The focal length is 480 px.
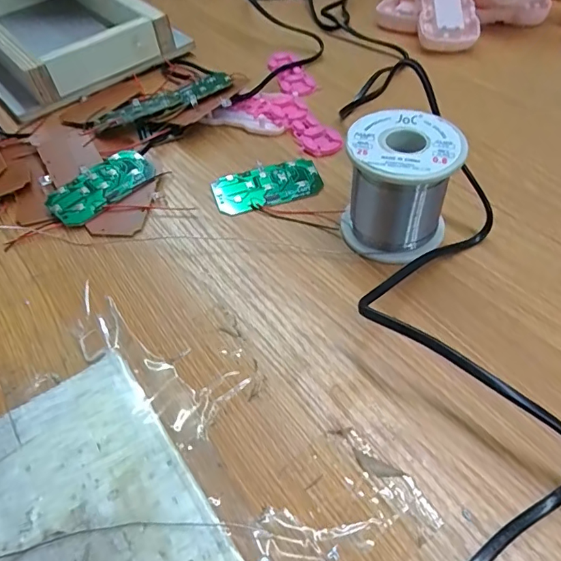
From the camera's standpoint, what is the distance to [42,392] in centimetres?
23.7

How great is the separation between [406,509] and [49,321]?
0.685ft

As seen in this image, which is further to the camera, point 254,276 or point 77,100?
point 77,100

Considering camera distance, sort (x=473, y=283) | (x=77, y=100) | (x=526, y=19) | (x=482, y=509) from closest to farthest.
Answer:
(x=482, y=509) < (x=473, y=283) < (x=77, y=100) < (x=526, y=19)

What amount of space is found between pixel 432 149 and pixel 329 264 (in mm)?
86

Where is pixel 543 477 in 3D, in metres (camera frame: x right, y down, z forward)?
(0.109, 0.082, 0.199)

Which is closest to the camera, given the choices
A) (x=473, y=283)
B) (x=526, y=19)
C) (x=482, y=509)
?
(x=482, y=509)

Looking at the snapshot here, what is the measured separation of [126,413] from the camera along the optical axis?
0.22 meters

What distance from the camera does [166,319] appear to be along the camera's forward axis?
10.46 inches

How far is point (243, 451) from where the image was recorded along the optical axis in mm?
215

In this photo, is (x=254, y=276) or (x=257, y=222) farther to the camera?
(x=257, y=222)

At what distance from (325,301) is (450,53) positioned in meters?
0.32

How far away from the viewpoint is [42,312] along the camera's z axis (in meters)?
0.28

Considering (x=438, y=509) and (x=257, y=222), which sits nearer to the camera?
(x=438, y=509)

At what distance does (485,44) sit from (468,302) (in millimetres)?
328

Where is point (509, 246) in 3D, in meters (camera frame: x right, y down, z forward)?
(0.138, -0.021, 0.288)

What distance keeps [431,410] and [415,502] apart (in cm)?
4.3

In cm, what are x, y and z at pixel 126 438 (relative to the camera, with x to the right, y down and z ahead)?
(-6.9, 7.1, 21.6)

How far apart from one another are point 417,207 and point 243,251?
0.350 ft

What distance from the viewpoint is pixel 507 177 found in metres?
0.33

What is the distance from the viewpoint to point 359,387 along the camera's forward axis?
0.23 meters

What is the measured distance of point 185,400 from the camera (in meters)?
0.23

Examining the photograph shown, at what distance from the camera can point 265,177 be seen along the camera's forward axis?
0.34m
